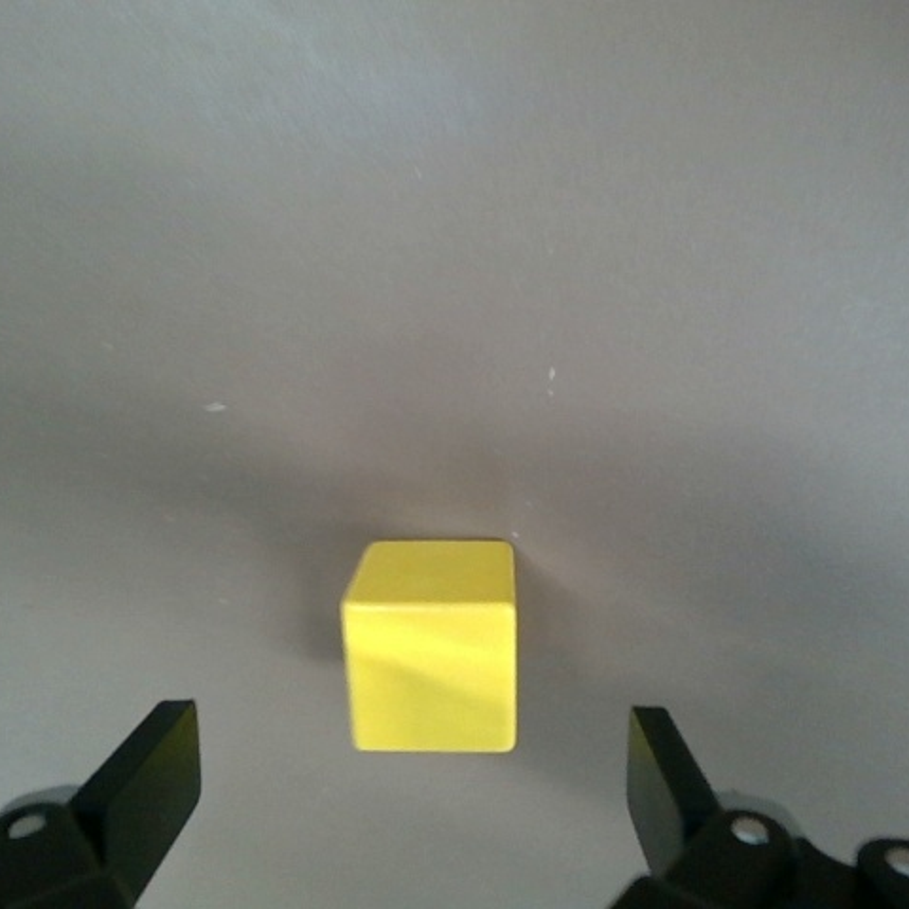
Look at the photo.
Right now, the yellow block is 5.1 centimetres from the gripper tips.
